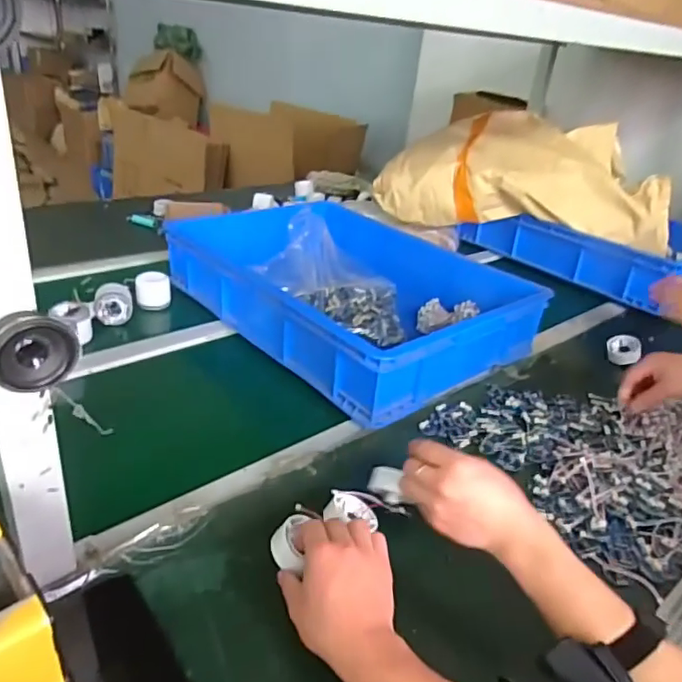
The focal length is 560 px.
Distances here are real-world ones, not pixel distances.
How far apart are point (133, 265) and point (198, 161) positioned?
68.37 inches

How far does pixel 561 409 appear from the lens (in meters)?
0.840

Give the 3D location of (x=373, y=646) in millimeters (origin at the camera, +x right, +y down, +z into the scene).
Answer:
(24, 228, 419)

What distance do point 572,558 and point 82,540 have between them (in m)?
0.459

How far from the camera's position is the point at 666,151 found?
1745mm

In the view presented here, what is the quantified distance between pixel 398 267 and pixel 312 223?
18.7cm

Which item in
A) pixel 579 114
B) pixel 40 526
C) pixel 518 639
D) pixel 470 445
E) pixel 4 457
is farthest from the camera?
pixel 579 114

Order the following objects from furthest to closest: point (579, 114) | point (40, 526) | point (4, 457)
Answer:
point (579, 114) → point (40, 526) → point (4, 457)

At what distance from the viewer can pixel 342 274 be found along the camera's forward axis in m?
1.007

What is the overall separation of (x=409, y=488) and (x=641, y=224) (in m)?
0.995

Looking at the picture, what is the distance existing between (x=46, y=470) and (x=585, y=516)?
1.854 ft

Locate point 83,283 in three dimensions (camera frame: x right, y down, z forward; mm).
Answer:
(-484, -108, 1053)

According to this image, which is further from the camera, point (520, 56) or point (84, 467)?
point (520, 56)

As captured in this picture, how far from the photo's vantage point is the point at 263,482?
0.635 m

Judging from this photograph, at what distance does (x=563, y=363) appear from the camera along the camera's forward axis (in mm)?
984

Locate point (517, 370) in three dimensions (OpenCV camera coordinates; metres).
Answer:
(0.292, 0.049, 0.926)

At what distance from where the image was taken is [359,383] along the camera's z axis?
2.433 feet

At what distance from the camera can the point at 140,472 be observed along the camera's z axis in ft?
2.276

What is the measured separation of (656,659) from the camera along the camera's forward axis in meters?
0.422

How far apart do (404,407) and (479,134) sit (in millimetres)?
822

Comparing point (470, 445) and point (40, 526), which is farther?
point (470, 445)

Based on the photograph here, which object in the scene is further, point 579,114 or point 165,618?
point 579,114

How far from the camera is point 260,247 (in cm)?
104.2
